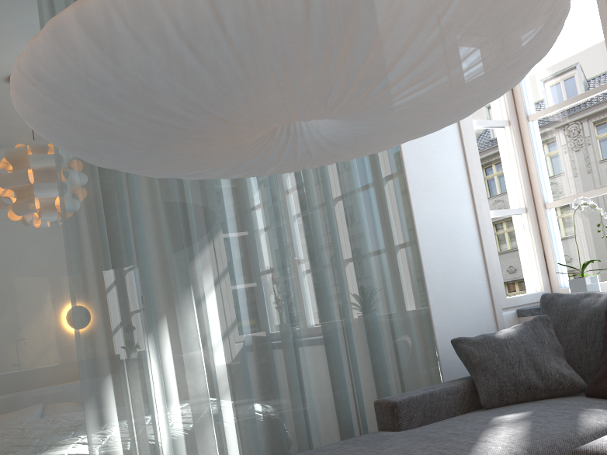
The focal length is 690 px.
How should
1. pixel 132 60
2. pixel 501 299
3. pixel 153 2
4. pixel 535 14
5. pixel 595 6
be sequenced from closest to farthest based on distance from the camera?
pixel 153 2 < pixel 132 60 < pixel 535 14 < pixel 501 299 < pixel 595 6

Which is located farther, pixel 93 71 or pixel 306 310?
pixel 306 310

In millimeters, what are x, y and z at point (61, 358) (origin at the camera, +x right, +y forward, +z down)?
(-921, 2572, 498)

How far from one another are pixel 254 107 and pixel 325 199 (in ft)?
5.92

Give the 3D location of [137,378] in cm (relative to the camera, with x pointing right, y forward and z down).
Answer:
(-67, 270, 60)

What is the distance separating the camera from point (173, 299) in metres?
2.85

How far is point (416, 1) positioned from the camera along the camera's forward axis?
135 cm

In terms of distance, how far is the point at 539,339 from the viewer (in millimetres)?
3141

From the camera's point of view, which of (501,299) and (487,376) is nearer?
(487,376)

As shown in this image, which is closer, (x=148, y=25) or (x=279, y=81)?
(x=148, y=25)

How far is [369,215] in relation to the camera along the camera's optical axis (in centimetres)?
348

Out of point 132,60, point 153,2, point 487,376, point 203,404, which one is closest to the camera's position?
point 153,2

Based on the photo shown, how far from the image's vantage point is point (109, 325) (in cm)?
269

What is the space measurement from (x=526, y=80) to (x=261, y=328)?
39.9 metres

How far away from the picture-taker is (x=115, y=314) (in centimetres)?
271

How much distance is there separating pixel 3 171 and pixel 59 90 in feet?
4.09

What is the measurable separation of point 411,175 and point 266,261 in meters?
1.02

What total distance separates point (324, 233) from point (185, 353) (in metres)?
0.91

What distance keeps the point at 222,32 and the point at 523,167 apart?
3.18 m

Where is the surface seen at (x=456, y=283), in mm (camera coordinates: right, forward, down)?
(822, 3690, 303)

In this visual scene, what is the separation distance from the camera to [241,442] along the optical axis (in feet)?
9.44

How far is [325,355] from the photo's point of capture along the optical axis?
318cm

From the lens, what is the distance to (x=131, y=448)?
264 centimetres
